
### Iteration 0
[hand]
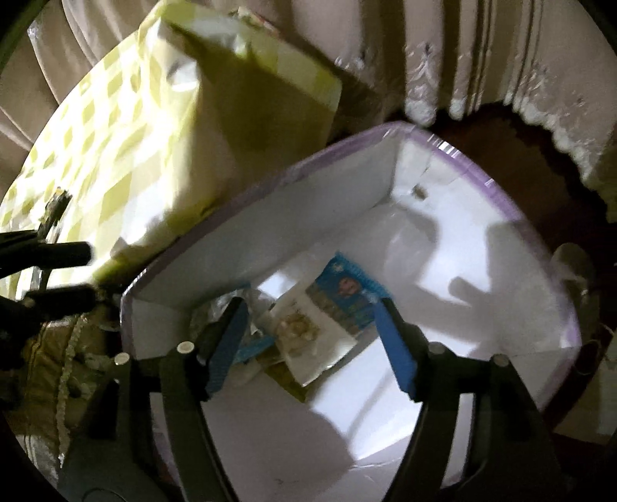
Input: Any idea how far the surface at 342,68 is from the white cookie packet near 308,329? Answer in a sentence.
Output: The 3D distance between the surface at 342,68 and the white cookie packet near 308,329 comes to 70.9 centimeters.
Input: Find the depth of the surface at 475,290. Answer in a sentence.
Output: Looking through the camera, the surface at 475,290 is about 20.1 centimeters away.
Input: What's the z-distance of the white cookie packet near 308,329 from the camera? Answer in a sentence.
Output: In this image, the depth of the white cookie packet near 308,329 is roughly 20.2 centimeters.

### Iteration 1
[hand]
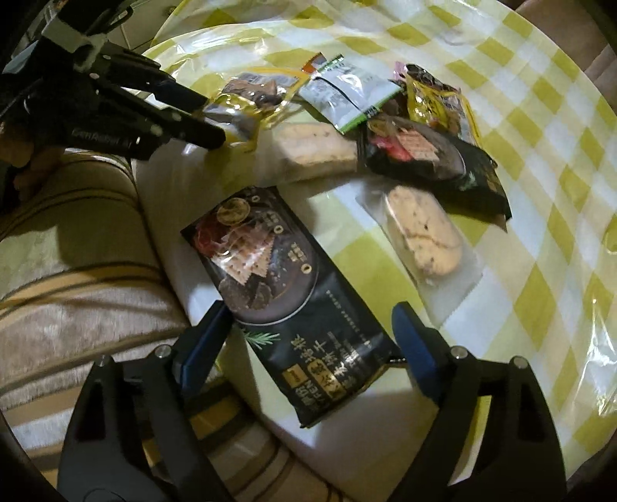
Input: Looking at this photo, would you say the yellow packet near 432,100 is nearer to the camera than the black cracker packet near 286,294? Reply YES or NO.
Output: NO.
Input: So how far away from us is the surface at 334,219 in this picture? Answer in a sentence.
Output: From where the picture was taken, the surface at 334,219 is about 12.6 centimeters away.

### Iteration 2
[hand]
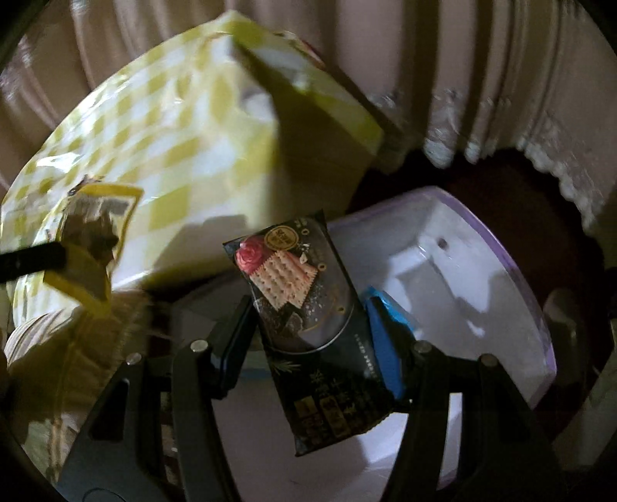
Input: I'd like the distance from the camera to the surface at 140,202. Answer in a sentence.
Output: The camera is separated from the surface at 140,202 by 25.1 centimeters.
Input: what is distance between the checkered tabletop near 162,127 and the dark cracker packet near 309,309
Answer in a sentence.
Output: The checkered tabletop near 162,127 and the dark cracker packet near 309,309 are 45.8 centimeters apart.
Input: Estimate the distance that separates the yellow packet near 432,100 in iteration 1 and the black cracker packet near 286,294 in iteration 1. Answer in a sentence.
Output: The yellow packet near 432,100 in iteration 1 and the black cracker packet near 286,294 in iteration 1 are 18.2 centimeters apart.
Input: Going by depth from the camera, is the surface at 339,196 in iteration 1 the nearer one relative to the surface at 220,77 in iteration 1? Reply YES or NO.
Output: YES.
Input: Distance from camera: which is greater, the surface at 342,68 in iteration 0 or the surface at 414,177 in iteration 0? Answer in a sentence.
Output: For the surface at 342,68 in iteration 0 versus the surface at 414,177 in iteration 0, the deeper object is the surface at 342,68 in iteration 0.
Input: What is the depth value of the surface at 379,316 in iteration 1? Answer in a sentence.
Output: From the look of it, the surface at 379,316 in iteration 1 is 10.8 centimeters from the camera.
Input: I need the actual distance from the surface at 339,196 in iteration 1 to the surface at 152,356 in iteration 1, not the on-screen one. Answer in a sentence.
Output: As the crow flies, the surface at 339,196 in iteration 1 to the surface at 152,356 in iteration 1 is 11.9 centimeters.
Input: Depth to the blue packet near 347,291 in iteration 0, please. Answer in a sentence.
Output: In camera coordinates, the blue packet near 347,291 in iteration 0 has a depth of 22.5 centimeters.
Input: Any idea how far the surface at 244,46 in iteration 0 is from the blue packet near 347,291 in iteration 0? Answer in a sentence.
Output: The actual distance between the surface at 244,46 in iteration 0 and the blue packet near 347,291 in iteration 0 is close to 32.1 centimeters.
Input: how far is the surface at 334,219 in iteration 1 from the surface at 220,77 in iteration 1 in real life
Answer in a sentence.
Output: The straight-line distance between the surface at 220,77 in iteration 1 and the surface at 334,219 in iteration 1 is 19.0 centimeters.
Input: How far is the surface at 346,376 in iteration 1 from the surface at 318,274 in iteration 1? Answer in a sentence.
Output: Going straight from the surface at 346,376 in iteration 1 to the surface at 318,274 in iteration 1 covers 4.7 centimeters.
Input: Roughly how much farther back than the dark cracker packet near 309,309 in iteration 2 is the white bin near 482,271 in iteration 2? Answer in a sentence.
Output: Relative to the dark cracker packet near 309,309 in iteration 2, the white bin near 482,271 in iteration 2 is further back by 9.7 centimeters.
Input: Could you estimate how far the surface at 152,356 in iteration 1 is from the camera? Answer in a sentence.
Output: The distance between the lens and the surface at 152,356 in iteration 1 is 6.0 centimeters.
